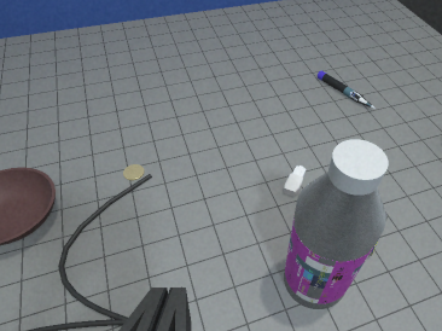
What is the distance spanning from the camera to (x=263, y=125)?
0.436 meters

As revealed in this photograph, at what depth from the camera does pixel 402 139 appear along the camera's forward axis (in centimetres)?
40.1

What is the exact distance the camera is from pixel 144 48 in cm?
57.7

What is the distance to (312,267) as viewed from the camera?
217mm

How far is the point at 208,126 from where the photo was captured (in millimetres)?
441

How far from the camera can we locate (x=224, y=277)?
296 millimetres

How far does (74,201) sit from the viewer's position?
0.373 metres

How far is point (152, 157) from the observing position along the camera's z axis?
409 mm

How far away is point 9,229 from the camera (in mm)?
349
